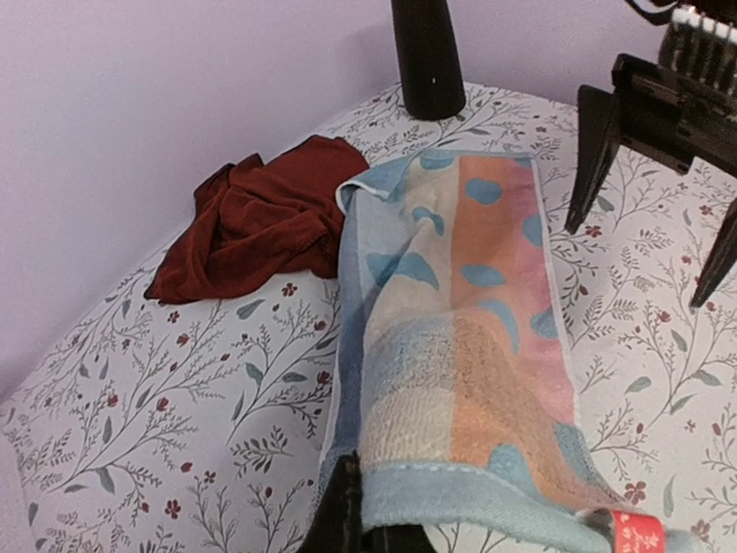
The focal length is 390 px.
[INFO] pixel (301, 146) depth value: 56 cm
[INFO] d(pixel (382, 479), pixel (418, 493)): 1 cm
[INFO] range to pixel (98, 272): 46 cm
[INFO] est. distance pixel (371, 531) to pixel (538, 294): 27 cm
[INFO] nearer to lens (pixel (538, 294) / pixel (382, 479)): Pixel (382, 479)
